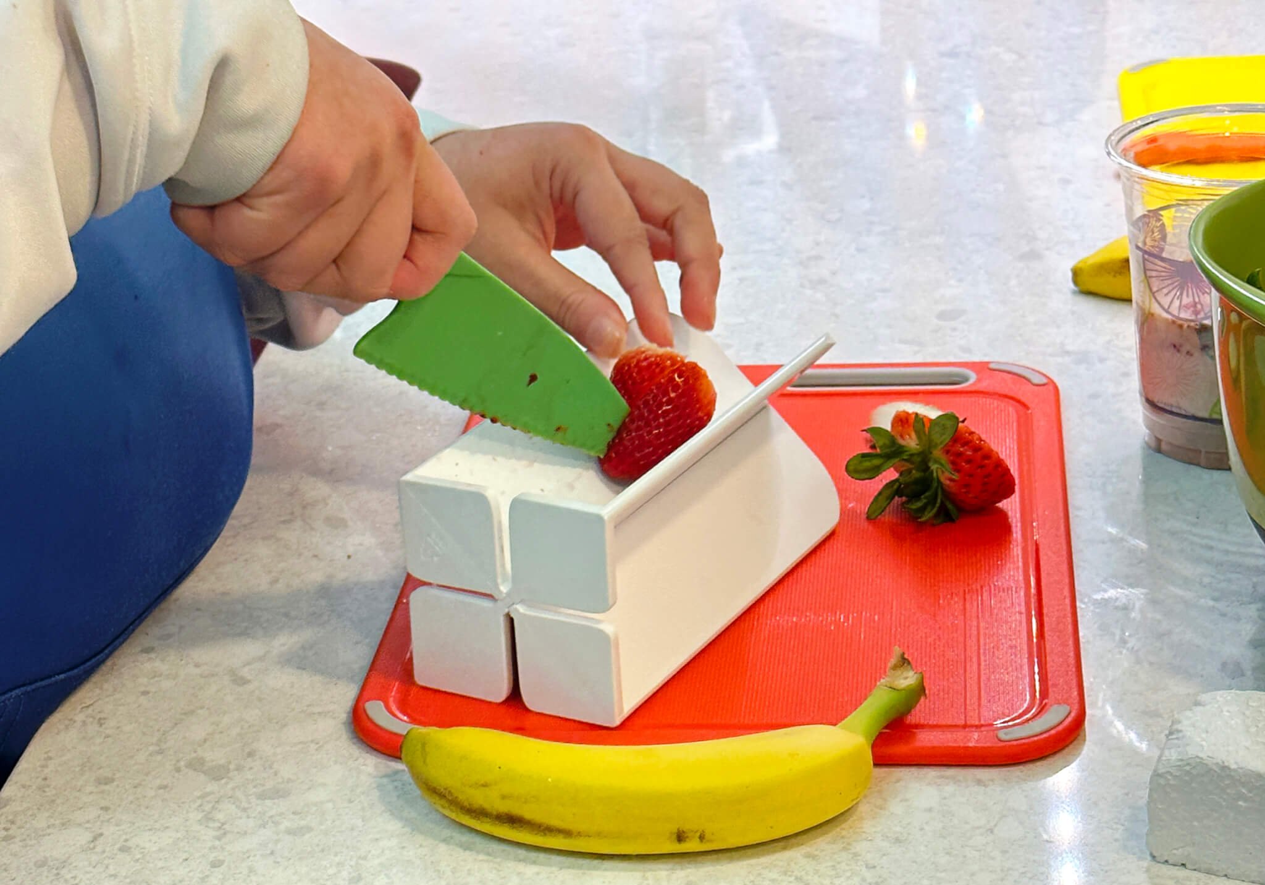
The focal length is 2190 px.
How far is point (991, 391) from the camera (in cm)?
95.1
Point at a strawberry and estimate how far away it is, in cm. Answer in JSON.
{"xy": [932, 468], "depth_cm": 85.6}
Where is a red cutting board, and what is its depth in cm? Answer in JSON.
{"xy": [864, 606], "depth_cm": 81.6}
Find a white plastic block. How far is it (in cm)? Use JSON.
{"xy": [609, 546], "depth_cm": 73.8}
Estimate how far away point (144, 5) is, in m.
0.620
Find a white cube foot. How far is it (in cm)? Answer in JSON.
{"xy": [461, 642], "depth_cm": 78.3}
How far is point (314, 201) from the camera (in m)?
0.668
